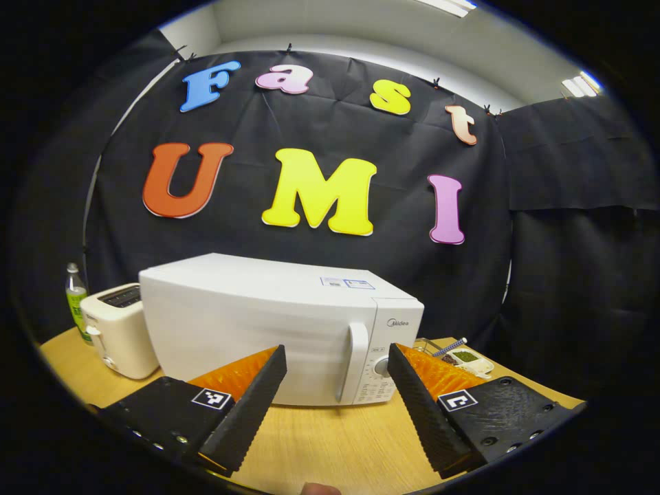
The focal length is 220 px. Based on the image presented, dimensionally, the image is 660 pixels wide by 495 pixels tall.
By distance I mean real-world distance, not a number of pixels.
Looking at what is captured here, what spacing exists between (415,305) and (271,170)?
1.893 feet

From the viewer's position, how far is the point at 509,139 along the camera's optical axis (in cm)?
71.7

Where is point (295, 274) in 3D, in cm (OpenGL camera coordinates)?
(-6.3, -5.6, -39.7)

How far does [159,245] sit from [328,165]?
60.4cm

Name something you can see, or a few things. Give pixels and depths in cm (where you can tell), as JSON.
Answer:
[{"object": "microwave oven", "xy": [278, 330], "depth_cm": 24.2}, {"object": "handle", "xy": [357, 361], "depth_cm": 23.7}, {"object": "counter", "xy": [326, 447]}]

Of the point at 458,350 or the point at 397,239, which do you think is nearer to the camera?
the point at 458,350

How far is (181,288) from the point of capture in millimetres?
221

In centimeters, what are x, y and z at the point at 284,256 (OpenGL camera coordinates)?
(-13.1, -2.8, -62.0)

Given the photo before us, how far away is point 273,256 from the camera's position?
2.013 feet

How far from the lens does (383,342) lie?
24.7cm

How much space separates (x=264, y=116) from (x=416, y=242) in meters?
0.714

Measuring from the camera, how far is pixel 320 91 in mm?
644

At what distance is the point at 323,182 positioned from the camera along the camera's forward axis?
0.645m

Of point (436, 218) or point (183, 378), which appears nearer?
point (183, 378)

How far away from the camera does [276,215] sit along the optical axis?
0.616 metres

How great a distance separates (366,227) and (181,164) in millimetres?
646

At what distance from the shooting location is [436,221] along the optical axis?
682mm

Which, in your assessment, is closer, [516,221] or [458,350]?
[458,350]
